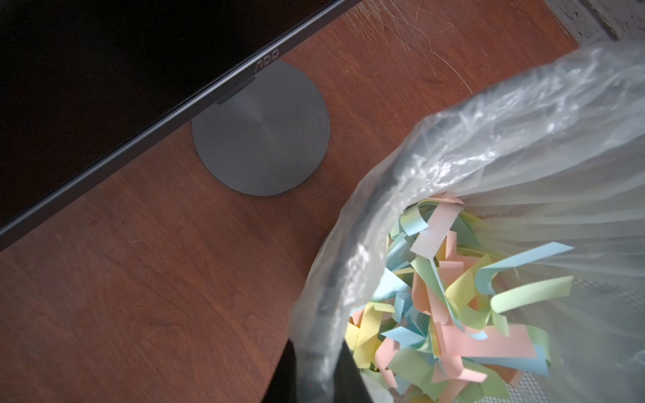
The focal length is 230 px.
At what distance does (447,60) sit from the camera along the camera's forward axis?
0.37 m

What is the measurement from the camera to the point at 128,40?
0.380 ft

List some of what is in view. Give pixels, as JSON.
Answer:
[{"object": "clear plastic liner", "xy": [436, 146]}]

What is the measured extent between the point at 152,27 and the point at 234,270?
256 mm

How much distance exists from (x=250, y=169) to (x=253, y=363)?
0.796 ft

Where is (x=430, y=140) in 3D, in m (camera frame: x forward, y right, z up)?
(0.072, 0.036, 0.019)

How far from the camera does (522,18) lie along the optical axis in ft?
1.30

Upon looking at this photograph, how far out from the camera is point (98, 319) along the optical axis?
11.08 inches

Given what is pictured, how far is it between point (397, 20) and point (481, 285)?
15.42 inches

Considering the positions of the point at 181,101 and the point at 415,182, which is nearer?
the point at 415,182

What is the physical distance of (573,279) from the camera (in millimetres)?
157

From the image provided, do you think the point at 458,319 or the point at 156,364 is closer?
the point at 458,319

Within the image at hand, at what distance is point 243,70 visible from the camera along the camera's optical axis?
14.9 cm

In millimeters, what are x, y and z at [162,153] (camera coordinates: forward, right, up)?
(310, -216, 65)

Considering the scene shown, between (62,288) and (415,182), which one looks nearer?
(415,182)

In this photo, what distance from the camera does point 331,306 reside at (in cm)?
6.5

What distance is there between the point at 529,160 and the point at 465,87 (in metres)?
0.33

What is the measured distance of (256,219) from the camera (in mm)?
315
